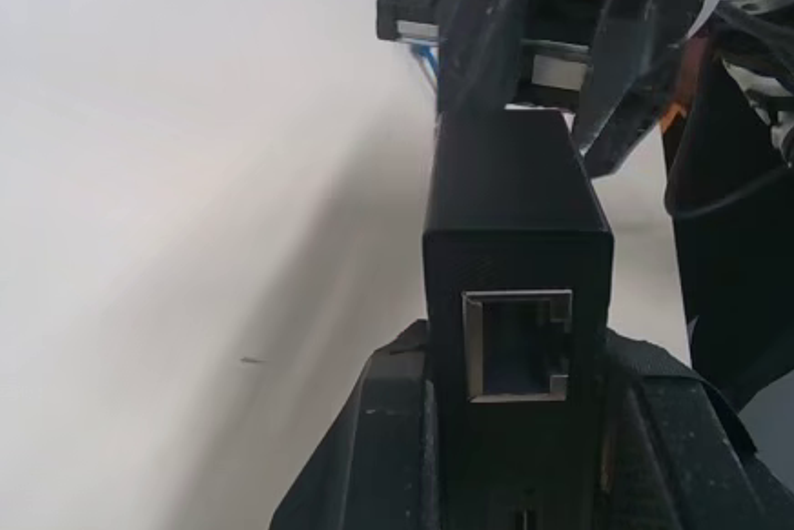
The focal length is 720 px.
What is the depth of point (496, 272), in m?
0.08
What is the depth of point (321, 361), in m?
0.23
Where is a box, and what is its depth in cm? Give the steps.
Location: (512, 288)
Edges: (427, 360), (601, 360)
Span in the image = 601 - 427 = 174 px
Real span ~ 1.9 cm
Distance = focal length * real span / span in the image = 720 * 1.9 / 174 = 7.9 cm
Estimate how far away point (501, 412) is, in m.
0.08
